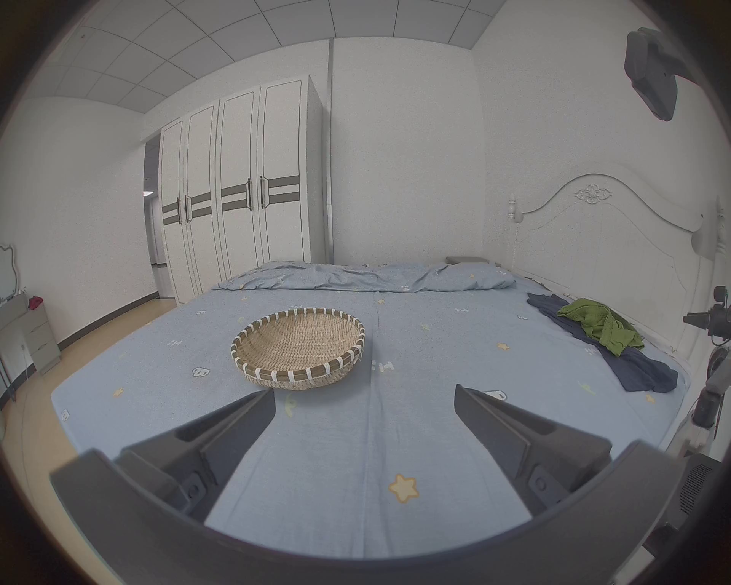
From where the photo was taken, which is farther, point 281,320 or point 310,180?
point 310,180

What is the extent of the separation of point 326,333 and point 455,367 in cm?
32.3

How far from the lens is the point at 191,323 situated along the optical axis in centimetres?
57.1

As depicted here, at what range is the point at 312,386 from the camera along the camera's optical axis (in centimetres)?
29.8

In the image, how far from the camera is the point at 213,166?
117.5cm

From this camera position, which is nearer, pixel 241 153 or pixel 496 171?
pixel 241 153

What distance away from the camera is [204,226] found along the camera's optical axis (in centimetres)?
133.0

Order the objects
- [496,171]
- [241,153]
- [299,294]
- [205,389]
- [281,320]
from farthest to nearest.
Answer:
[496,171], [241,153], [299,294], [281,320], [205,389]

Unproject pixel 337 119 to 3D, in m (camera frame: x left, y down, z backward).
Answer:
(0.269, -1.652, -1.496)

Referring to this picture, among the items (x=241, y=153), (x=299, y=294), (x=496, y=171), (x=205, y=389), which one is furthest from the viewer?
(x=496, y=171)

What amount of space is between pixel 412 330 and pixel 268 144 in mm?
1573

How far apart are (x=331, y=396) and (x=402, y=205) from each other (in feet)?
5.95

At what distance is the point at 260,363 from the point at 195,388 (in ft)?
0.50

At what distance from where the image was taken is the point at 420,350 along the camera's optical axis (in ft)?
1.51

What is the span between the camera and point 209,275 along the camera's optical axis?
1.48 m

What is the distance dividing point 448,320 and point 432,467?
0.46 metres

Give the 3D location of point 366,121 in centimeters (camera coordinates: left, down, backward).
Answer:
(-0.6, -162.2, -150.9)

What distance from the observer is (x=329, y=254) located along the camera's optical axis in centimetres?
190.8

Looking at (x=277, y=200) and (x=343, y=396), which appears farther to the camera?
(x=277, y=200)

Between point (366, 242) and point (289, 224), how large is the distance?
0.78 m

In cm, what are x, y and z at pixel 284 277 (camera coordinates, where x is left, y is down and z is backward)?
(41.1, -8.0, -96.2)

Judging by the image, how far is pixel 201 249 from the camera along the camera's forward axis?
54.89 inches

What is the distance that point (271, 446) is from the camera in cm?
22.3
